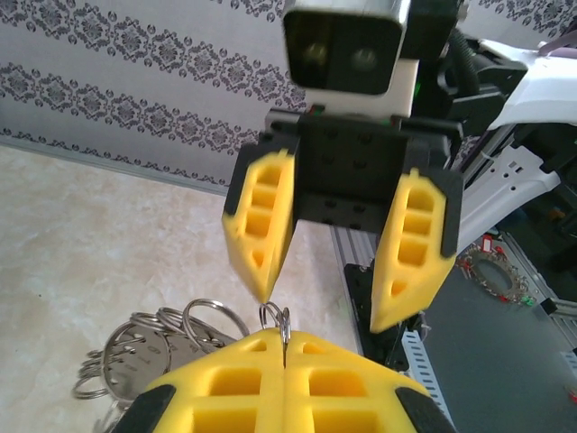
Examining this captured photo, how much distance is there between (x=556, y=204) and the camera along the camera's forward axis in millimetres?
3648

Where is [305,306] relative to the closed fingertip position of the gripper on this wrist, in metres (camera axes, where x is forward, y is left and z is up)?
(0.473, -0.035, -0.104)

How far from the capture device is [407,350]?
0.571 meters

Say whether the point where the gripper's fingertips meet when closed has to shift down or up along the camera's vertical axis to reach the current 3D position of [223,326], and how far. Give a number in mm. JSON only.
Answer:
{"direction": "down", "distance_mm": 114}

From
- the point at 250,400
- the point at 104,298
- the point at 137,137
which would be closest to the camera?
the point at 250,400

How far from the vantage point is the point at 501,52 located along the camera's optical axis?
0.279 meters

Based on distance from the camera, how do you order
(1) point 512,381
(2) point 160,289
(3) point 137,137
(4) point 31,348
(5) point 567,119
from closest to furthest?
1. (5) point 567,119
2. (4) point 31,348
3. (2) point 160,289
4. (1) point 512,381
5. (3) point 137,137

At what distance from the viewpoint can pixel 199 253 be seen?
0.574 m

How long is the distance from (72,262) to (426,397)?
527mm

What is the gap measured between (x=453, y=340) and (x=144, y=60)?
0.726m

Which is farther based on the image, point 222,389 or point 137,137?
point 137,137

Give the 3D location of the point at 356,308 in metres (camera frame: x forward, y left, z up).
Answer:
(0.591, -0.124, -0.148)

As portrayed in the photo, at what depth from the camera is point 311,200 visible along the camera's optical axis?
200 mm

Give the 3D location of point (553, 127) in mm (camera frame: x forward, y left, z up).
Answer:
(388, -299, 101)

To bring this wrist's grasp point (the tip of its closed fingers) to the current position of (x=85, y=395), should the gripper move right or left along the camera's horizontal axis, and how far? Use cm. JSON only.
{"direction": "left", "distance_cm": 21.3}

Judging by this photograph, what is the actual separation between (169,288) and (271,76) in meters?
0.405

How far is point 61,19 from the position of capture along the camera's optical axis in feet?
1.820

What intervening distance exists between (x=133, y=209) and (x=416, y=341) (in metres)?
0.522

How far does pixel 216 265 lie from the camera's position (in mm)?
567

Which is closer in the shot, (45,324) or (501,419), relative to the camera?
(45,324)

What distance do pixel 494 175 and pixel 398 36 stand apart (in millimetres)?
372

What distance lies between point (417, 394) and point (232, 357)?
0.122 feet

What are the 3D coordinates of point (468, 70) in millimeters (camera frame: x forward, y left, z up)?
(233, -124, 99)

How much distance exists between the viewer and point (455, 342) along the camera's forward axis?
0.619 metres

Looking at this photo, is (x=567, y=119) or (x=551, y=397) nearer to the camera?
(x=567, y=119)

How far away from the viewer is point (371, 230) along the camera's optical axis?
0.205m

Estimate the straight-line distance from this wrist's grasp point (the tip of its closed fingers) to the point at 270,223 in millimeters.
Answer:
63
